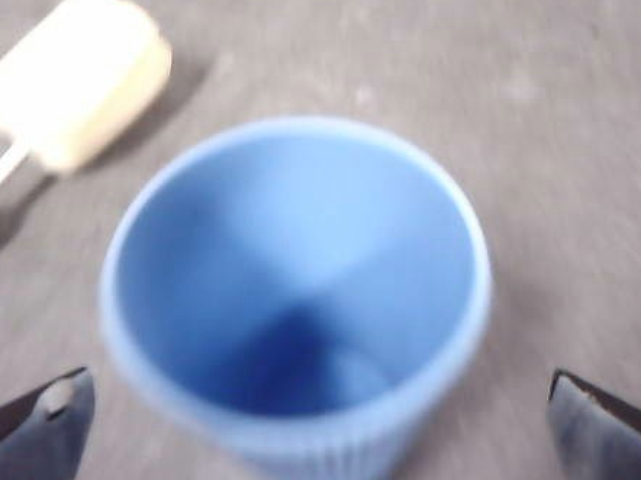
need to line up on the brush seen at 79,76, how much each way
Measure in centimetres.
left: 9.9 / up: 4.5
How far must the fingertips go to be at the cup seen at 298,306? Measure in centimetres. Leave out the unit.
6.8
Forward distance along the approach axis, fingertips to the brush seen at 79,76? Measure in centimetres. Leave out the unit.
16.1
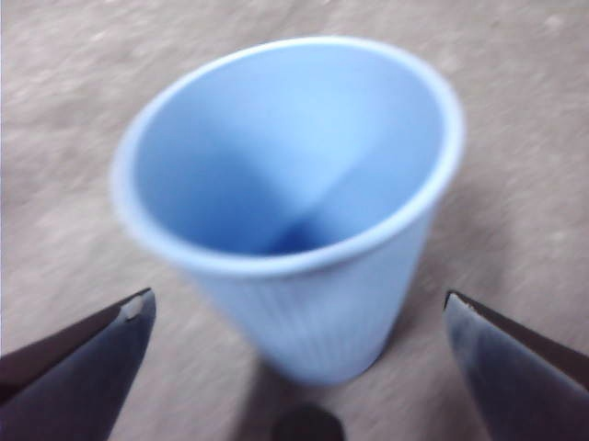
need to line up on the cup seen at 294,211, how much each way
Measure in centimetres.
left: 0.3 / up: 1.3
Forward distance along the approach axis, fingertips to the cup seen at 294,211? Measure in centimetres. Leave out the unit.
4.7
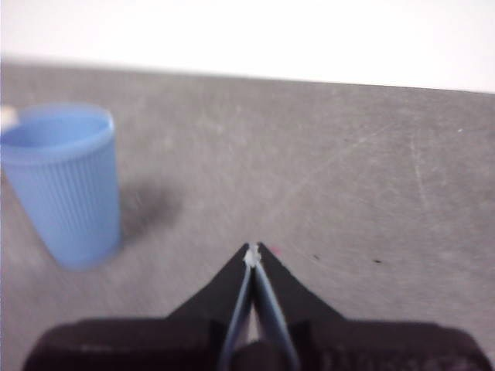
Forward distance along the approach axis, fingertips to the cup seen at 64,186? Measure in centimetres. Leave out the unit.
10.5
